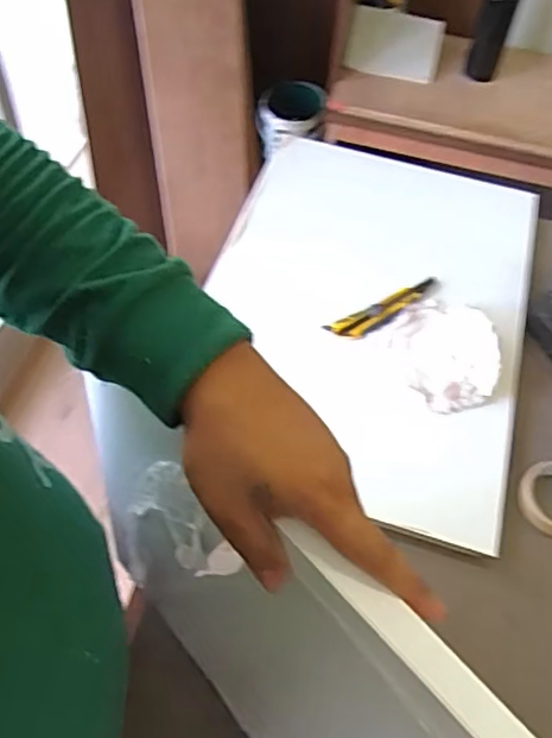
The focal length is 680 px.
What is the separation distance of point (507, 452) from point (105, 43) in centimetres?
117.4

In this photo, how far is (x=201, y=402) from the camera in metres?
0.336

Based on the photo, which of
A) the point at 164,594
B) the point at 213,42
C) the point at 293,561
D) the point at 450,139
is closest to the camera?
the point at 293,561

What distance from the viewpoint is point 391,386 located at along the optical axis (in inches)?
34.66

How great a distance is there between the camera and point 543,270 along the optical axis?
3.305 feet

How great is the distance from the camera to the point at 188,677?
2.267 feet

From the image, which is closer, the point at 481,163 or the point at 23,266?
the point at 23,266

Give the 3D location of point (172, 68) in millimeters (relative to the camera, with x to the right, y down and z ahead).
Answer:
(-218, -635, 1402)

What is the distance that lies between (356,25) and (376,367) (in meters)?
1.146

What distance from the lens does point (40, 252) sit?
1.185ft

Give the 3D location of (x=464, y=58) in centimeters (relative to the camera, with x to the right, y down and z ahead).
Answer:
(50.6, -83.0, 177.4)

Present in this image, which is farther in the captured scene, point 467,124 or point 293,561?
point 467,124

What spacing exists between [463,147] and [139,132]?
75.9 centimetres

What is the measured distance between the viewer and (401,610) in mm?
340

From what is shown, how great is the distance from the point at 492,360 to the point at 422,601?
1.924 ft

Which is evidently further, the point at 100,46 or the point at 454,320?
the point at 100,46

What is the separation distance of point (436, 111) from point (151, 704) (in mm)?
1421

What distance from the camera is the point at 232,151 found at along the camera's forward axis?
1.580 meters

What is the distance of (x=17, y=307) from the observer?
37.7 centimetres

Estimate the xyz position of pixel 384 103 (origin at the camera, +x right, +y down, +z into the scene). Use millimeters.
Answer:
(265, -649, 1628)

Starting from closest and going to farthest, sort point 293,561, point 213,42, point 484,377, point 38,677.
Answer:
point 38,677
point 293,561
point 484,377
point 213,42

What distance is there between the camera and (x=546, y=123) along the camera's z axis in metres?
1.557

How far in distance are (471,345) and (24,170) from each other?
26.13 inches
